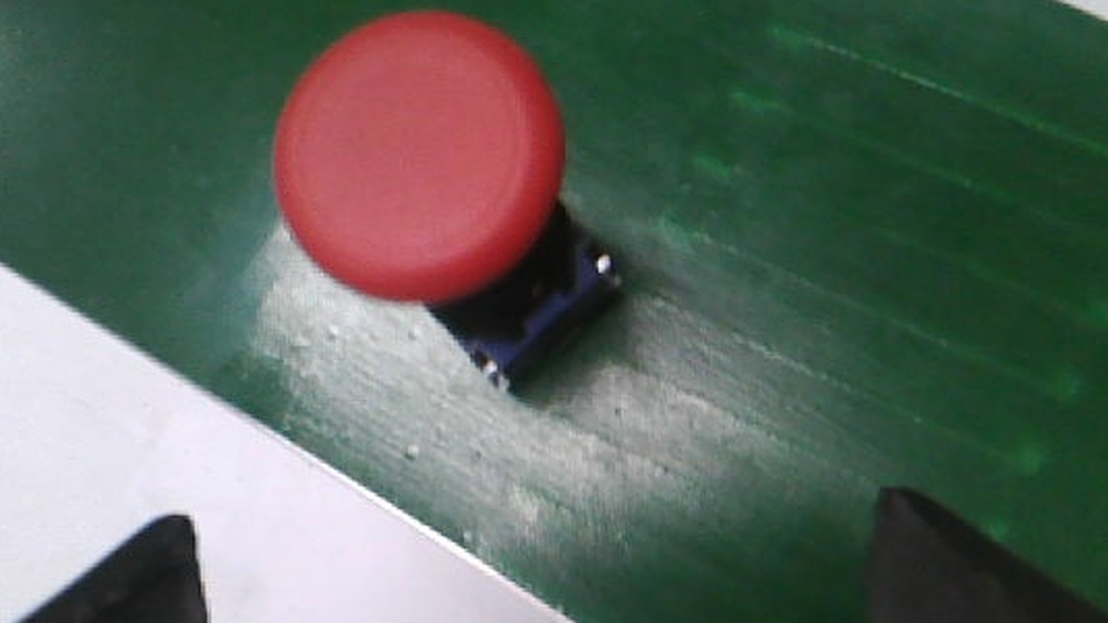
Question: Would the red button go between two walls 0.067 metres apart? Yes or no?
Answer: Yes

